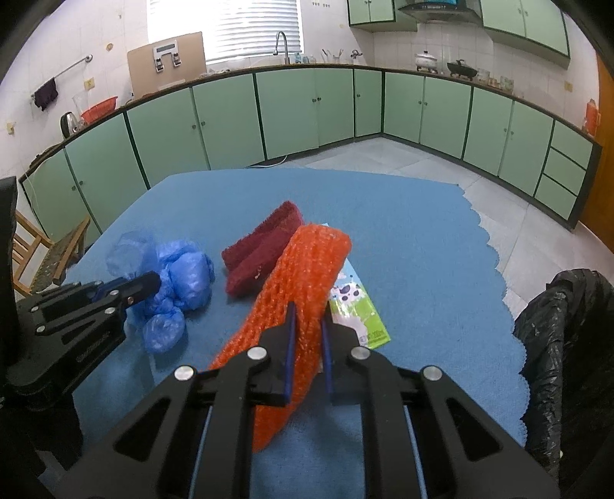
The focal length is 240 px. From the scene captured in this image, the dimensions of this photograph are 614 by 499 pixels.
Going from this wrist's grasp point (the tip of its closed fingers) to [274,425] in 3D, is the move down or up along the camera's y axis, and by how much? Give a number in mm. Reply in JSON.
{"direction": "down", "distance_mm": 57}

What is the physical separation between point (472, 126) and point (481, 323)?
1.989 m

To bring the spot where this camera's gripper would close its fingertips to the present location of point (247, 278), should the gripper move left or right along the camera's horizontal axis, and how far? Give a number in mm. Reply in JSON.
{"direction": "left", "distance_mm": 47}

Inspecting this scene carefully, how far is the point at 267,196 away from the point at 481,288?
10.86 inches

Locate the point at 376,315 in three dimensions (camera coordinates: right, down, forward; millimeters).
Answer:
(40, 39, 132)

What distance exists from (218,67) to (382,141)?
1.675 m

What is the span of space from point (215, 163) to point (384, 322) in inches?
62.01

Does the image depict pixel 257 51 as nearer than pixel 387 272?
No

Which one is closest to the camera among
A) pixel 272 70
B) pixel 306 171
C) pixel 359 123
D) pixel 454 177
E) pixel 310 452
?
pixel 310 452

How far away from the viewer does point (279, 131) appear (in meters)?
1.562

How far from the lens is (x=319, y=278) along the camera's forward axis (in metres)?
0.109

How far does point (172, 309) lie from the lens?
0.156m

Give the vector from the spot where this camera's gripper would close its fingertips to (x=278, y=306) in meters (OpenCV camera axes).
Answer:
(-0.016, -0.008, -0.014)

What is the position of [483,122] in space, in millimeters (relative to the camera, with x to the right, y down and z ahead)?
(1365, -1004, 1250)

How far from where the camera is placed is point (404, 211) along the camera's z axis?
0.867 ft

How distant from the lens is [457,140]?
1.544m

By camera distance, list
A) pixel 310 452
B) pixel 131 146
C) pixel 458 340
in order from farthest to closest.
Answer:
1. pixel 131 146
2. pixel 458 340
3. pixel 310 452

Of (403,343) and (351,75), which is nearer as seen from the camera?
(403,343)

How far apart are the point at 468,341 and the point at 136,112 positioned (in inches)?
63.22

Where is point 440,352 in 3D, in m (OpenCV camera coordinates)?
(0.094, 0.073, 0.138)

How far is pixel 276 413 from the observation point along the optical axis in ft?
0.321

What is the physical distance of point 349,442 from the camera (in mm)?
103

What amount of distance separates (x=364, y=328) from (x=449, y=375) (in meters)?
0.077

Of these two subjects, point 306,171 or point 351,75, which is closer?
point 306,171

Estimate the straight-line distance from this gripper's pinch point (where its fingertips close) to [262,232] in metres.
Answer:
0.084

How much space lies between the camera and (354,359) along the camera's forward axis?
0.072 meters

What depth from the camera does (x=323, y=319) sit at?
10.2 cm
